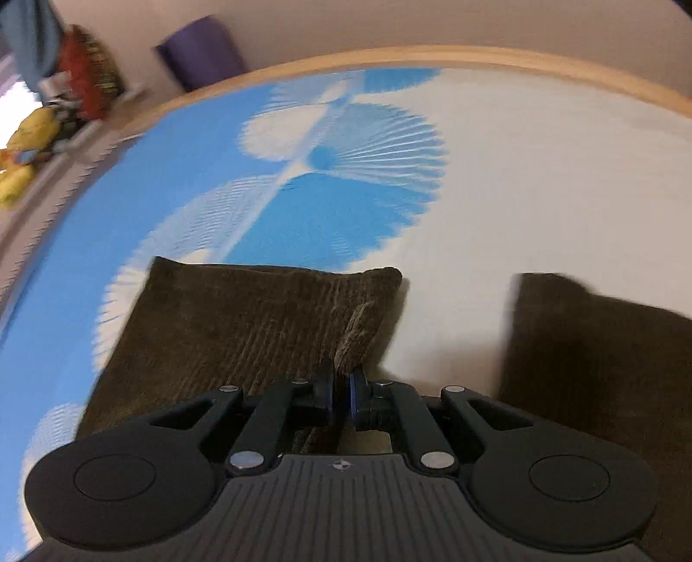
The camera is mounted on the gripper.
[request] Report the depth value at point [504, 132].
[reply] 24.6 cm
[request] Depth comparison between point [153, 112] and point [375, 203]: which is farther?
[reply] point [153, 112]
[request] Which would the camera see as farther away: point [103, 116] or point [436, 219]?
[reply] point [103, 116]
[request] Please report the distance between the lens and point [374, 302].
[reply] 16.3 cm
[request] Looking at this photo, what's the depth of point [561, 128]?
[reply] 22.1 cm
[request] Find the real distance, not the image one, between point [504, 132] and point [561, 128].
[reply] 5.9 cm
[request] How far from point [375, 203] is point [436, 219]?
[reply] 5.4 cm
